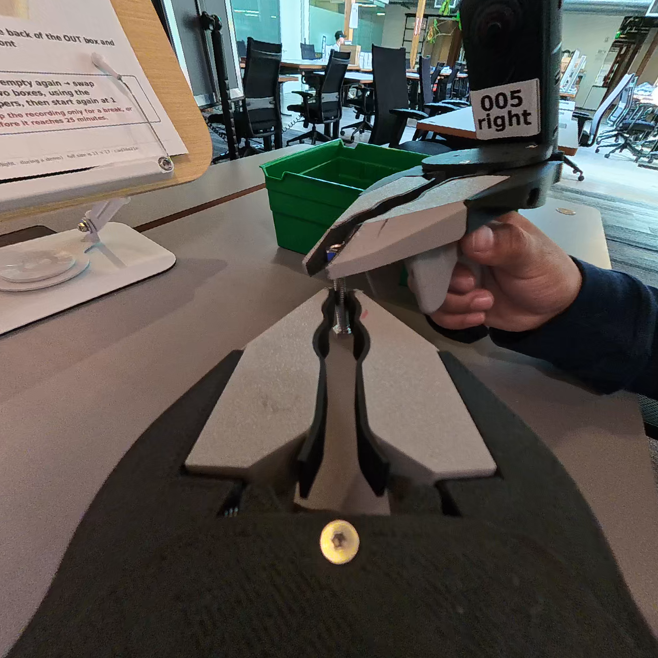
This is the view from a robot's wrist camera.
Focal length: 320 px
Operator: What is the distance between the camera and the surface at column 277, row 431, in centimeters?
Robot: About 7.3 centimeters.
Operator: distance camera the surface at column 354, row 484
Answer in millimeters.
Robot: About 203 millimeters.
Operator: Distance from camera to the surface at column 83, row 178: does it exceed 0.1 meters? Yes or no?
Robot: Yes.
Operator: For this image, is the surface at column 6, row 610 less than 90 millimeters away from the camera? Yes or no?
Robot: No.
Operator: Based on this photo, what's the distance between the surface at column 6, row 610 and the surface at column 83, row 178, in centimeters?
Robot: About 26.0 centimeters.
